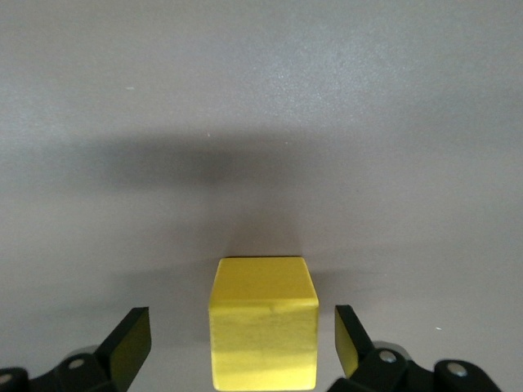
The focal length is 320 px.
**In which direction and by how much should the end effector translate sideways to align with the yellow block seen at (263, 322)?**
right by 0.011 metres

